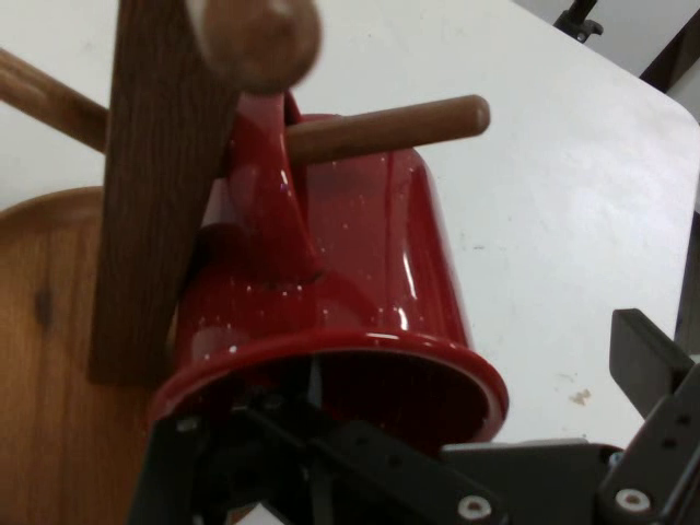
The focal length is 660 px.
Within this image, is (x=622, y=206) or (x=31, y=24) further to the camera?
(x=622, y=206)

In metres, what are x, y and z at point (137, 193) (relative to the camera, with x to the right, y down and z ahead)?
(-0.045, -0.014, 0.140)

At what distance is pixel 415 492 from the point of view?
0.101m

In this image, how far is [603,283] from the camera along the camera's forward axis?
36.9 cm

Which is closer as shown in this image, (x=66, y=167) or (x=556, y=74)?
(x=66, y=167)

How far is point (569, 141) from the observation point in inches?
16.90

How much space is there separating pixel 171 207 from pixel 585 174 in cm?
33.2

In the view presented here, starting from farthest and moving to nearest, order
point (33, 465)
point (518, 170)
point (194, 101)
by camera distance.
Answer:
point (518, 170)
point (33, 465)
point (194, 101)

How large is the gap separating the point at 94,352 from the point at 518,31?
0.389 metres

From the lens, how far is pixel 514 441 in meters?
0.296

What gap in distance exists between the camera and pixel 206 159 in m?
0.131

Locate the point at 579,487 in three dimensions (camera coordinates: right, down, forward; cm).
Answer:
(3.6, 3.6, 10.5)

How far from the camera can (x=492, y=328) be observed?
0.326 meters

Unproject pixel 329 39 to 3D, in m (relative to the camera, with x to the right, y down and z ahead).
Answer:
(-0.013, -0.136, 0.406)

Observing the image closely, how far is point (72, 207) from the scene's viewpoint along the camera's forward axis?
0.262 m

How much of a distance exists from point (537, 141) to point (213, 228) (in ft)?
0.997

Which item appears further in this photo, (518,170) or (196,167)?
(518,170)

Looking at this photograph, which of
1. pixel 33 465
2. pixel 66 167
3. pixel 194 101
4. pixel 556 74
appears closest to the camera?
pixel 194 101

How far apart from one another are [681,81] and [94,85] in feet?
2.799

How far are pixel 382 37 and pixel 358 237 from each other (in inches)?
11.87

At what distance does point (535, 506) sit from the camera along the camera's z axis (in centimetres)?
10.2

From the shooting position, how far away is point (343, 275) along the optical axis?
0.149 metres
